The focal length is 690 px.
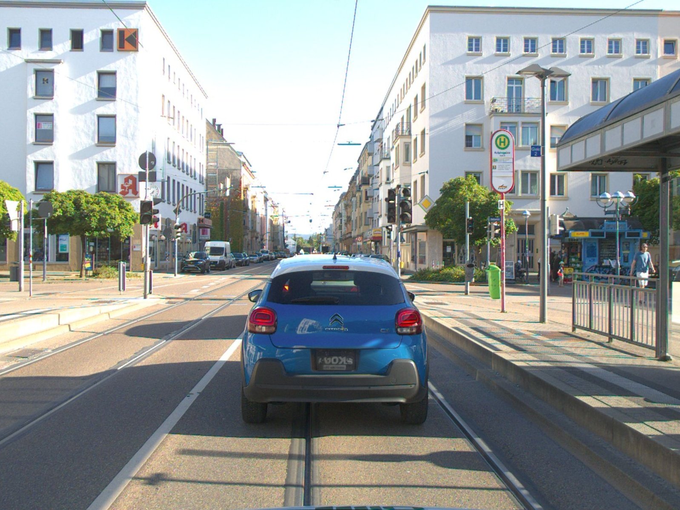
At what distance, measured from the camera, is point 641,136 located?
6427mm

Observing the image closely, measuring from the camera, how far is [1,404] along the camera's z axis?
6.96 metres

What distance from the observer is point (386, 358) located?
228 inches

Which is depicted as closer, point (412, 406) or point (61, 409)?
point (412, 406)

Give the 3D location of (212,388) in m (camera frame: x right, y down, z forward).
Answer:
(-1.42, 1.42, 7.64)

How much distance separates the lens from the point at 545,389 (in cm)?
676

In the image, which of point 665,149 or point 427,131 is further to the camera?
point 427,131

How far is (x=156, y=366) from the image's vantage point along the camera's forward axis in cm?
930

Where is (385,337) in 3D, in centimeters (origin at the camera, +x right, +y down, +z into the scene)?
(39, 67, 585)

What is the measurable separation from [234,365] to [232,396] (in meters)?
2.05

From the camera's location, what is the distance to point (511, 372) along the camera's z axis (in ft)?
25.5

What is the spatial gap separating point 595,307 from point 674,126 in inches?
210

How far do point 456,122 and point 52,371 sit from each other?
4265cm

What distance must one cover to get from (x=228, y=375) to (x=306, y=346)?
307cm

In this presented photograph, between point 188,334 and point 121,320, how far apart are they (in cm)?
333

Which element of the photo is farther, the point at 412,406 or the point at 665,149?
the point at 665,149

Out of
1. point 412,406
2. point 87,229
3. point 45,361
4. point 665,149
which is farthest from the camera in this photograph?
point 87,229

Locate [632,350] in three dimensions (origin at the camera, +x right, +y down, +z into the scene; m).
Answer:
(3.84, 1.20, 9.08)

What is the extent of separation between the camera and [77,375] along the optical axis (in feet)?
28.3

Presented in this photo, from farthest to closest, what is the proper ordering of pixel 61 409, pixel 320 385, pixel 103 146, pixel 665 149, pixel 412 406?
pixel 103 146 → pixel 665 149 → pixel 61 409 → pixel 412 406 → pixel 320 385

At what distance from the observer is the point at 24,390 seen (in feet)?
25.0

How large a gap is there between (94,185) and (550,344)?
143 feet

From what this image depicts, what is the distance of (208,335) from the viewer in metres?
12.7
